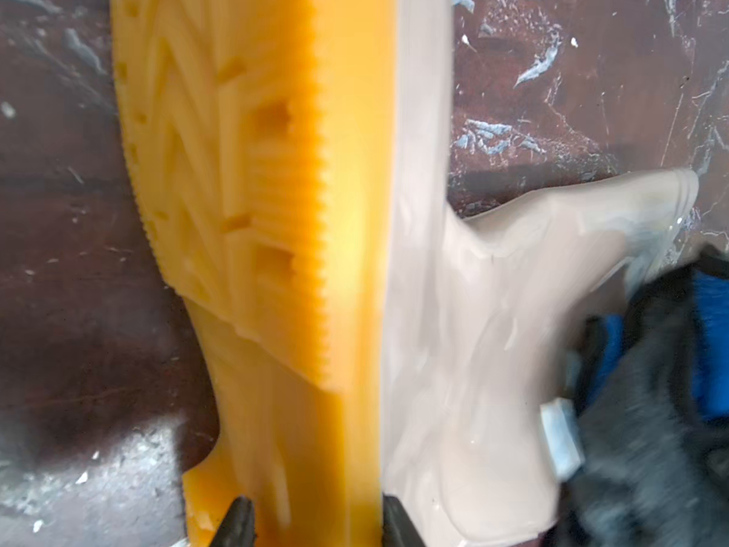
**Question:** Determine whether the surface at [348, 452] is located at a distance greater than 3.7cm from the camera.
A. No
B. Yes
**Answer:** B

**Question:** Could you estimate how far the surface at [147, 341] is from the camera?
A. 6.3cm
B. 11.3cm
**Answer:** B

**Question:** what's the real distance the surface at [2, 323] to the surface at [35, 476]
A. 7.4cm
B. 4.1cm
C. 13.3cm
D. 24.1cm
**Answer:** B

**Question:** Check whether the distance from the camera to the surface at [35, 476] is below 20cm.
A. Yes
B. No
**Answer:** A

